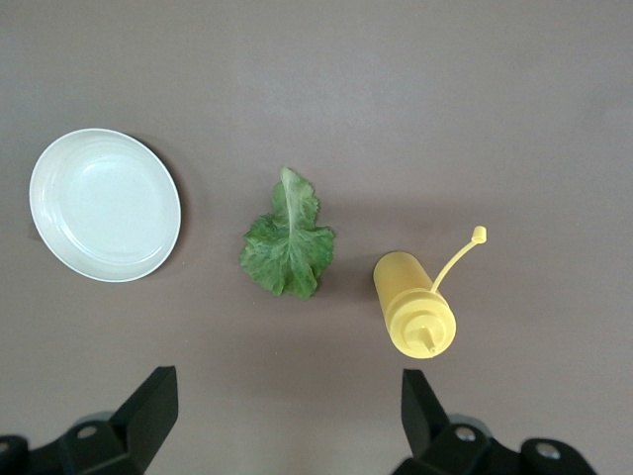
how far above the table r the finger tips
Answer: About 34.9 centimeters
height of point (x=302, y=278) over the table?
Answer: About 1.7 centimeters
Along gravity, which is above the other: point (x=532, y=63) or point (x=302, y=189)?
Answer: Point (x=302, y=189)
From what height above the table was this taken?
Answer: About 49.3 centimeters
